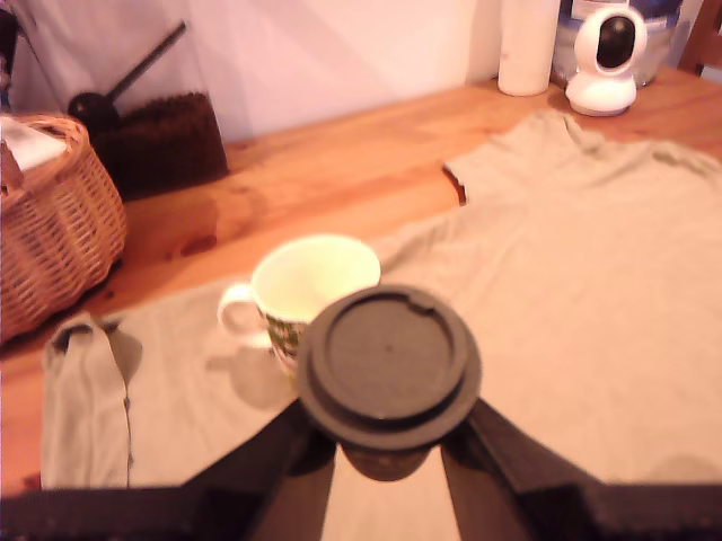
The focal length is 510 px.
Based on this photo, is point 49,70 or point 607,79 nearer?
point 49,70

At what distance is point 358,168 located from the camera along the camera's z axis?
1.941ft

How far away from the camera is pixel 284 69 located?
0.653 metres

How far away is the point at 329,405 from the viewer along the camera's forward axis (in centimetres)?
9.1

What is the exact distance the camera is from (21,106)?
0.540m

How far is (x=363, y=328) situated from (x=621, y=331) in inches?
12.66

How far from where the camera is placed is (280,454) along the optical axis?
3.43 inches

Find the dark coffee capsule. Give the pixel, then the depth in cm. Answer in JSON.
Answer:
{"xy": [389, 366], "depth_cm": 9.5}

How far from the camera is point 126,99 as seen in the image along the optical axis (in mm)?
579

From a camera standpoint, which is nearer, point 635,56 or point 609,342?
point 609,342

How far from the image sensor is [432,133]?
0.648 metres

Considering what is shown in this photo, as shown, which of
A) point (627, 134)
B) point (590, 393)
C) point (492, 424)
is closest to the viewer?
point (492, 424)

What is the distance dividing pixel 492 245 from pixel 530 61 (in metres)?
0.374

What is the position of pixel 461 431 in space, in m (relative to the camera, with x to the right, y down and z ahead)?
(0.019, 0.030, 0.097)

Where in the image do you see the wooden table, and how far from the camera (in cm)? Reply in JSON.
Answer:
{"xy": [339, 169], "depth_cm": 59.3}

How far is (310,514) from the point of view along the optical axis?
0.097 metres

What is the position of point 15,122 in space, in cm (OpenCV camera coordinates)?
(-31.0, -13.6, 45.3)

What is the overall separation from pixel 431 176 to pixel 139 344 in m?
0.343

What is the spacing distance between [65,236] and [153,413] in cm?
16.6
